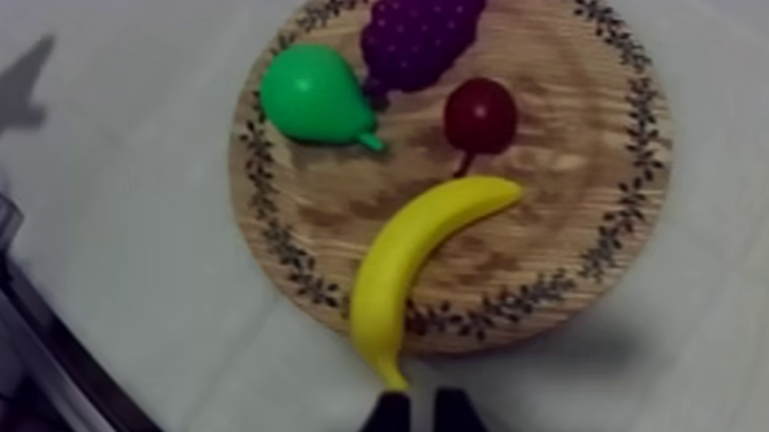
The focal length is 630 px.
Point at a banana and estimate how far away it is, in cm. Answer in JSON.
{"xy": [469, 197], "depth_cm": 37.2}
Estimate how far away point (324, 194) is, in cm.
41.4
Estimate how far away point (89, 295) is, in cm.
42.5
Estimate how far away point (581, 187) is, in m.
0.394
